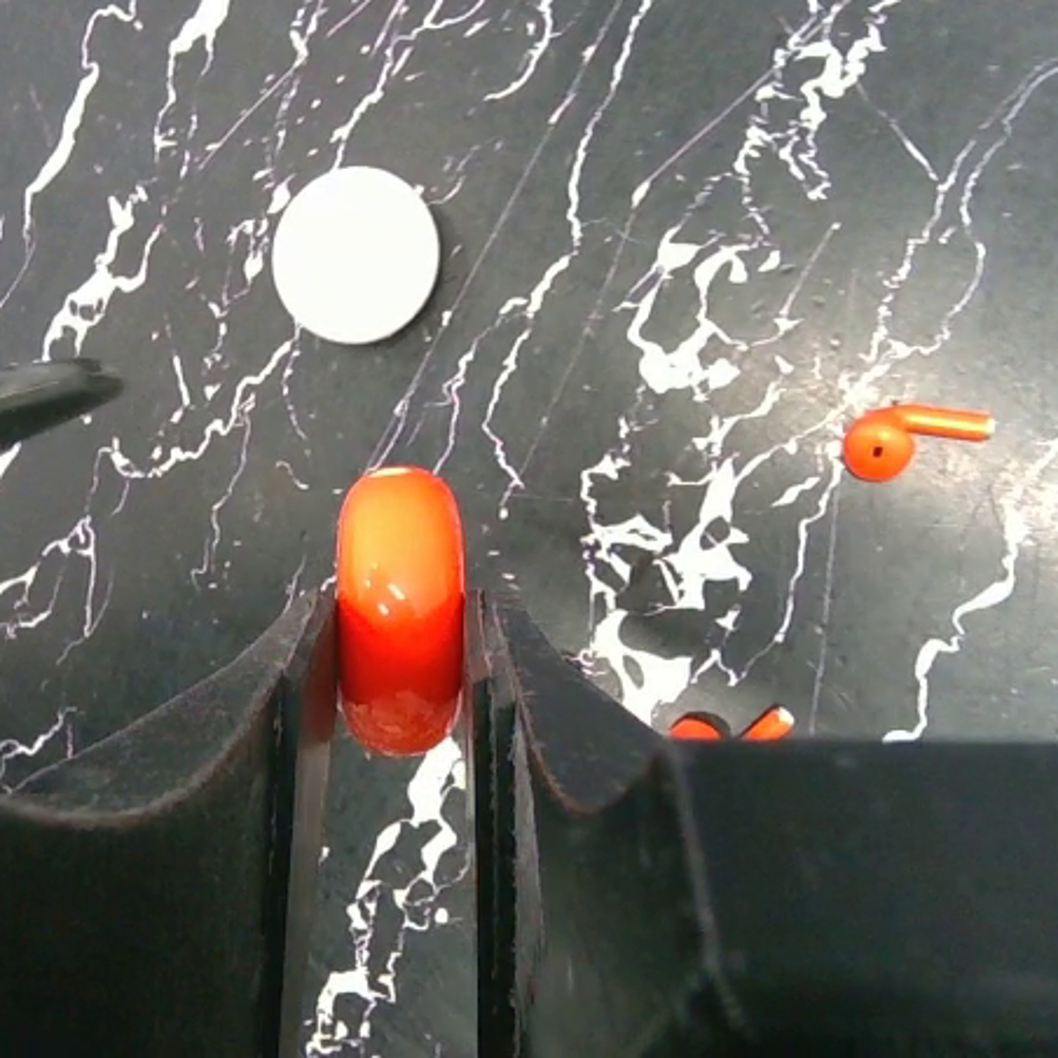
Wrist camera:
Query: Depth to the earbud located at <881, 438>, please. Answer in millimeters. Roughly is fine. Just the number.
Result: 215
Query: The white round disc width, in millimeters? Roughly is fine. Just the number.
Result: 49
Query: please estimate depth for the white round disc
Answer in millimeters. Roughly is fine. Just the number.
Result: 261
